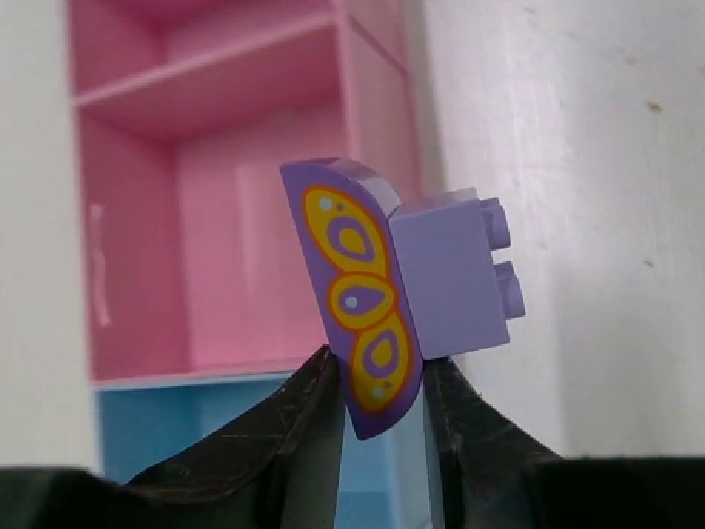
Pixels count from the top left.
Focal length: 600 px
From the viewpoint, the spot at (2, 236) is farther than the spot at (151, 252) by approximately 0.111 meters.
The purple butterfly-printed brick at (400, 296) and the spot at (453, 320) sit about 0.012 meters from each other.
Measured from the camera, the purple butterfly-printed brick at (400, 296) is 0.125 meters away.
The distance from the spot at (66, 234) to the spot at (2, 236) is 0.070 meters.
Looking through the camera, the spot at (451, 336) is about 0.124 meters away.
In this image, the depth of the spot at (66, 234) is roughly 0.439 meters.
